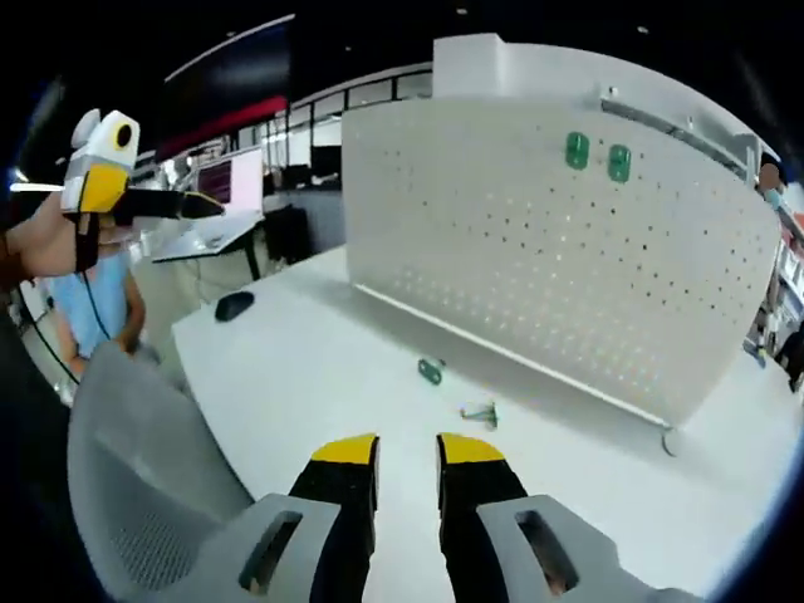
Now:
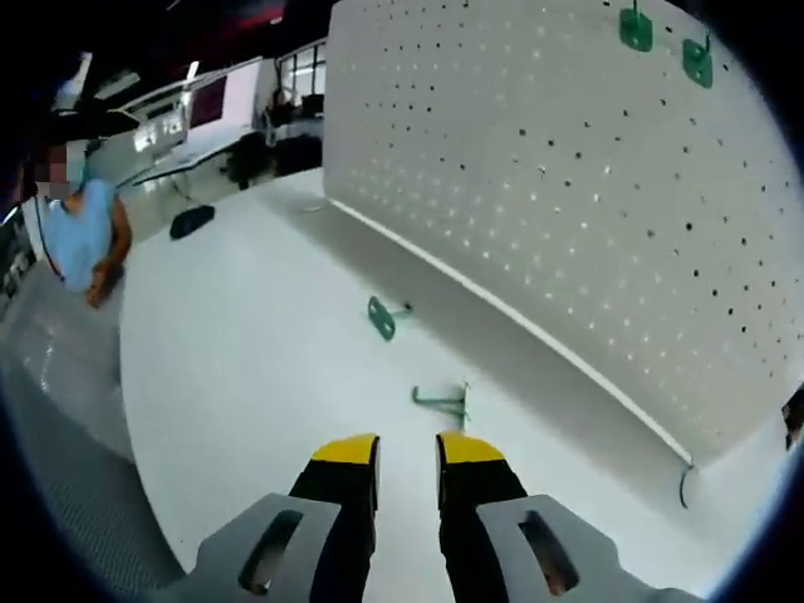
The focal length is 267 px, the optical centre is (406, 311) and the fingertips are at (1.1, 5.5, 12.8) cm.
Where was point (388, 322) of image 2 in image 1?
[436, 374]
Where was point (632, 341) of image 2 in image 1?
[607, 361]
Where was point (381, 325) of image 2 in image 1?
[430, 377]
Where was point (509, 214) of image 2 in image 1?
[500, 292]
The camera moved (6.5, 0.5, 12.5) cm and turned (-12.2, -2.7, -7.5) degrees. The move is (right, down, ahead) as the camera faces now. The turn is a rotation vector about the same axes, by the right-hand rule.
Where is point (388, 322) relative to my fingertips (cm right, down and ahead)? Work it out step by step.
In image 1: (436, 374)
Lens distortion: small
Corrected for the turn = (436, 374) rotated by (12.2, 2.7, 7.5) degrees = (443, 320)
Shift in x = 443 - 388 = 55 px
Pixels from centre = 443 - 406 = 37 px
Depth = (focal length * move right - pixels from centre * move ahead) / shift = (267 * 6.5 - 37 * 12.5) / 55 = (1735.5 - 462.5) / 55 = 1273 / 55 = 23.1 cm
Right of the camera = (x - centre x) * depth / focal length = (388 - 406) * 23.1 / 267 = -1.6 cm
Down from the camera = (y - centre y) * depth / focal length = (322 - 311) * 23.1 / 267 = 1.0 cm
Offset = (right, down, depth) - fingertips = (-1.6, 1.0, 23.1) - (1.1, 5.5, 12.8) = (-2.7, -4.5, 10.3) cm
Between the fingers? no
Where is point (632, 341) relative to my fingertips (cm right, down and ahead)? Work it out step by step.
In image 1: (607, 361)
Lens distortion: too large to triangulate
Depth ≈ 17.4 cm
Right of the camera ≈ 20.2 cm
Down from the camera ≈ 2.7 cm
Offset = (right, down, depth) - fingertips = (20.2, 2.7, 17.4) - (1.1, 5.5, 12.8) = (19.1, -2.8, 4.6) cm
Between the fingers? no
